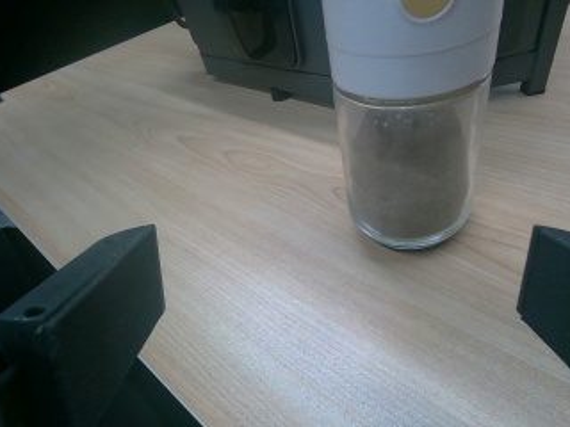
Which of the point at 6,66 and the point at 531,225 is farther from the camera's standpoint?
the point at 6,66

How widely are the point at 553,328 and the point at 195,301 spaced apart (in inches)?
6.02

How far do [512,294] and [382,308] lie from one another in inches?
2.18

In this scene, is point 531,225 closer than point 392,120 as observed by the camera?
No

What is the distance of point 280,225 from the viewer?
0.224 metres

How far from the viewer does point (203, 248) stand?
222 millimetres

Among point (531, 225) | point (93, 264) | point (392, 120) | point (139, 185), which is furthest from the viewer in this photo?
point (139, 185)

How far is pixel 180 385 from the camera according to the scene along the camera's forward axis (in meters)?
0.161

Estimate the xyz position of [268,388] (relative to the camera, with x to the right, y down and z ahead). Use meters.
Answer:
(-0.006, 0.069, 0.152)

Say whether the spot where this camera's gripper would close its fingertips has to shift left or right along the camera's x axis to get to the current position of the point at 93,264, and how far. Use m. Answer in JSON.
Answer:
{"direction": "left", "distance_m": 0.051}

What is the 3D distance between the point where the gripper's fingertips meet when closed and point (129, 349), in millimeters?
60

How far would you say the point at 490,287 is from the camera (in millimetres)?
165

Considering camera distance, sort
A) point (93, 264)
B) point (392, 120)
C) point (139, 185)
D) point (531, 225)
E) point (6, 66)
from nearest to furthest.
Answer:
point (93, 264)
point (392, 120)
point (531, 225)
point (139, 185)
point (6, 66)

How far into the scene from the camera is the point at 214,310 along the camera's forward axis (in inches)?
7.36

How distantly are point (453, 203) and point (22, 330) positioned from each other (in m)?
0.161

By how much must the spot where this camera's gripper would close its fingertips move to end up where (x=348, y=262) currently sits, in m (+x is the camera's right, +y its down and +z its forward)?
(0.017, 0.018, 0.080)

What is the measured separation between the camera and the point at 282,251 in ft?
0.679

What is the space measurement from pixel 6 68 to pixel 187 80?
34.4cm

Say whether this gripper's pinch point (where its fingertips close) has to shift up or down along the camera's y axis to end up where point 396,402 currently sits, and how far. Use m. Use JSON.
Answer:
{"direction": "down", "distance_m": 0.062}

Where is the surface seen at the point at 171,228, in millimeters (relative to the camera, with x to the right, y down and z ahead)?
(-69, 9, 241)

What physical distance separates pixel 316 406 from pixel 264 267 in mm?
76

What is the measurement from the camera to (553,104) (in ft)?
0.854

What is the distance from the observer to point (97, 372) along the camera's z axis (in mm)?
69

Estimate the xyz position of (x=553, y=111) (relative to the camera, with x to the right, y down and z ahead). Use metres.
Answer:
(0.183, -0.070, 0.253)

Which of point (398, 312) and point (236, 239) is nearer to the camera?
point (398, 312)

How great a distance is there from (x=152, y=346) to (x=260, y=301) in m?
0.052

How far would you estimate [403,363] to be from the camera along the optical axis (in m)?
0.148
